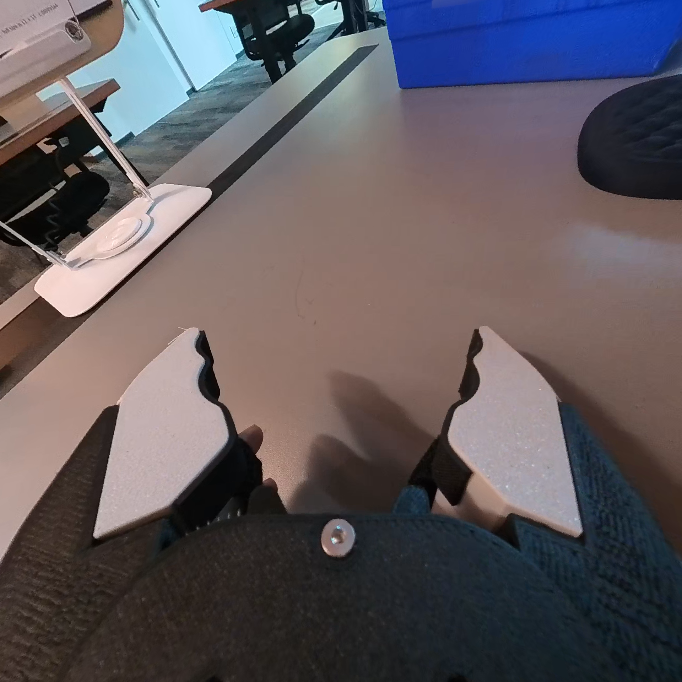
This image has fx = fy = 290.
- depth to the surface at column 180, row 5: 351.6 centimetres
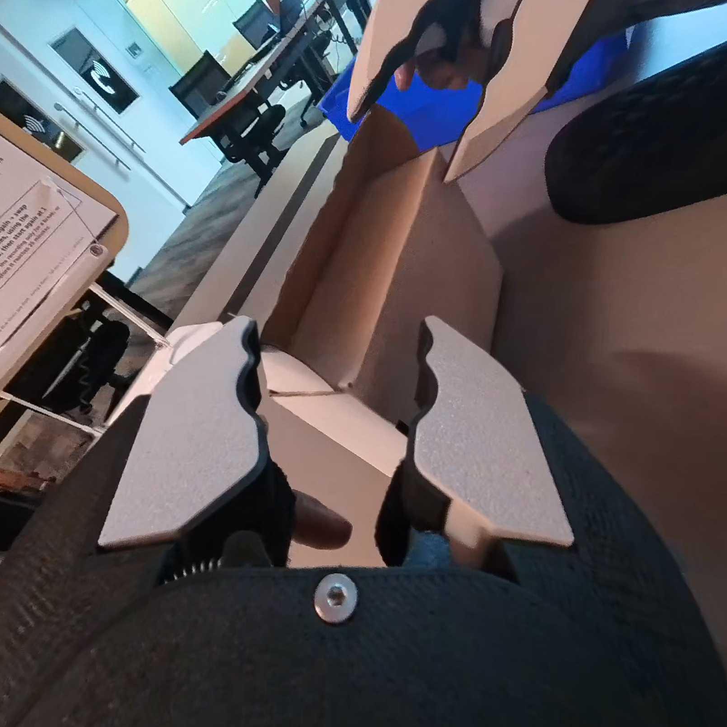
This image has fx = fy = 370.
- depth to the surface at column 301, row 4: 224.4 centimetres
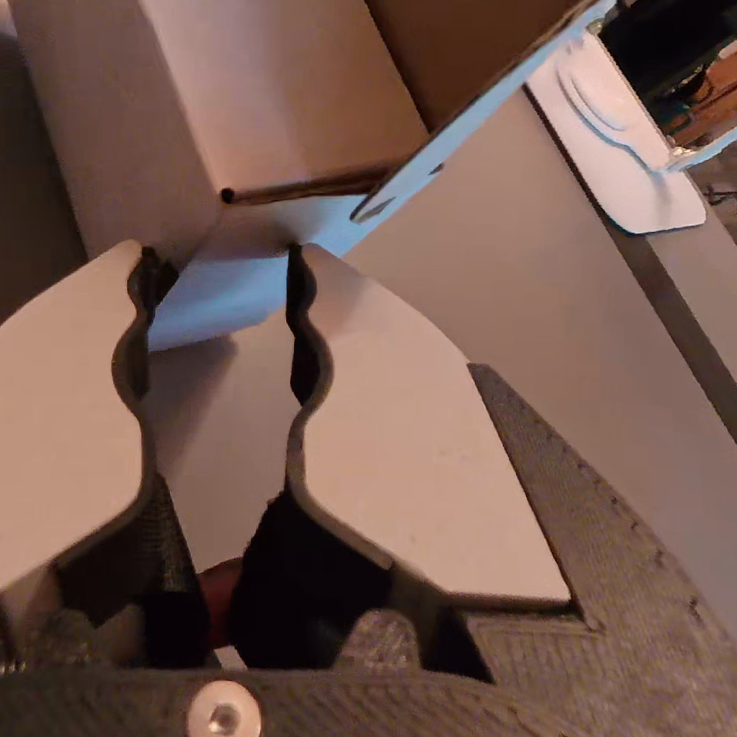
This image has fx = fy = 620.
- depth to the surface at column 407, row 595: 7.0 centimetres
